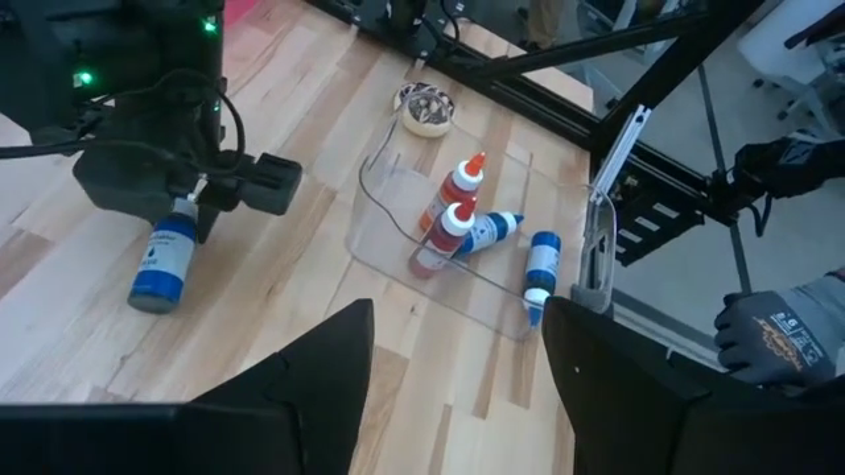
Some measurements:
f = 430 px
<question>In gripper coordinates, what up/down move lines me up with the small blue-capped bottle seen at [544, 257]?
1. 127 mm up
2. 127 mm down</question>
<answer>2. 127 mm down</answer>
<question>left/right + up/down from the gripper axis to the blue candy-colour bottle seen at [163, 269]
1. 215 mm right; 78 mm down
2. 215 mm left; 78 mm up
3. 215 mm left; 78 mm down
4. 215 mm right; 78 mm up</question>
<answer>3. 215 mm left; 78 mm down</answer>
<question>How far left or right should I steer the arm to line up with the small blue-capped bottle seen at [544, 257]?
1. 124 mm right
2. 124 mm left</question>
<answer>1. 124 mm right</answer>
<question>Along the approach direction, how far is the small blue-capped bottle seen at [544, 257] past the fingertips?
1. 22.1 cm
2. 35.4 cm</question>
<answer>2. 35.4 cm</answer>
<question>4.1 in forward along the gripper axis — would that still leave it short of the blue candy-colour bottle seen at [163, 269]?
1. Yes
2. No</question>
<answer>1. Yes</answer>
